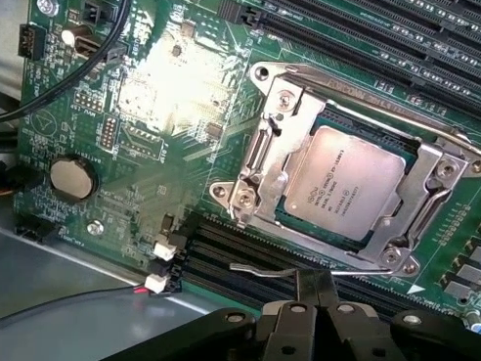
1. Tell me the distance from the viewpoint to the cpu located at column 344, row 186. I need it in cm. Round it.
Around 16 cm
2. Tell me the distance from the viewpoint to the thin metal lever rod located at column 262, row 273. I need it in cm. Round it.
Around 18 cm
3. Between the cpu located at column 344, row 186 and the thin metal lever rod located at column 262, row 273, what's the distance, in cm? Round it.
Around 6 cm
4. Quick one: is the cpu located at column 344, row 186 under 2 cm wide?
Nope
